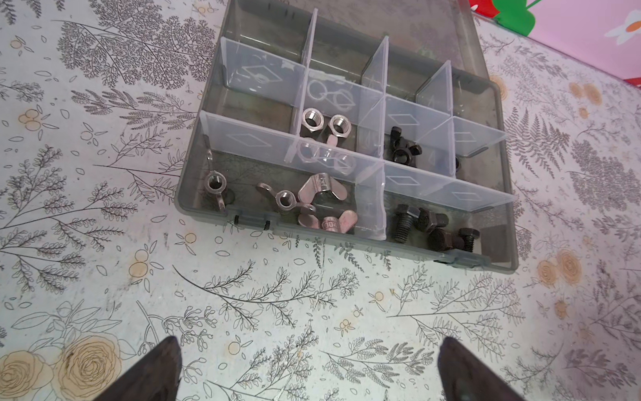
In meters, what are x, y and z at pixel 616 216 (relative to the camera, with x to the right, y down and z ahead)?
(0.420, 0.021, 0.390)

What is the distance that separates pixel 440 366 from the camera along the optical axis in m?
0.09

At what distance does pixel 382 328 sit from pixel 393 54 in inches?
10.16

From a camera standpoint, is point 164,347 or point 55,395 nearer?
point 164,347

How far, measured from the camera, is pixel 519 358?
28.4cm

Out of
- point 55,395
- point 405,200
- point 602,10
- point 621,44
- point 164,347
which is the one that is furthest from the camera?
point 621,44

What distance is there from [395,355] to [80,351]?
24.8 cm

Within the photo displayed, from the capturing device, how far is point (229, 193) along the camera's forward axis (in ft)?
0.76

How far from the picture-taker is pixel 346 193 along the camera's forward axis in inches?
10.34

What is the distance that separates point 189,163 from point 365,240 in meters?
0.14

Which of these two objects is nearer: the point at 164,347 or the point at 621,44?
the point at 164,347

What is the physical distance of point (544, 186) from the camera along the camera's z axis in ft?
1.19

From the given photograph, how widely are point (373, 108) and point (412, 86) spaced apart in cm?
9.9

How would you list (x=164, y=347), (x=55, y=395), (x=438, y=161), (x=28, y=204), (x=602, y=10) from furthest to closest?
(x=602, y=10) > (x=438, y=161) > (x=28, y=204) > (x=55, y=395) > (x=164, y=347)

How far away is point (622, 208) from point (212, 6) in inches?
23.73

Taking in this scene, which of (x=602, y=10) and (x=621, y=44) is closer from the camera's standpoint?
(x=602, y=10)

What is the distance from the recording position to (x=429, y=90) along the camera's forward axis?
0.30 meters

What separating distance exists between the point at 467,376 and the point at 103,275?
23.6 cm

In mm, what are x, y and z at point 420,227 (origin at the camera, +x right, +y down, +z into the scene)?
(101, 26, 270)

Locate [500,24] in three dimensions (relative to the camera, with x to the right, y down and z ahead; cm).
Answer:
(30.7, -28.1, 46.3)

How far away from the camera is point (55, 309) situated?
0.589ft

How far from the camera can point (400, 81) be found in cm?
31.4

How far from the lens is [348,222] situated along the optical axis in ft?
0.81
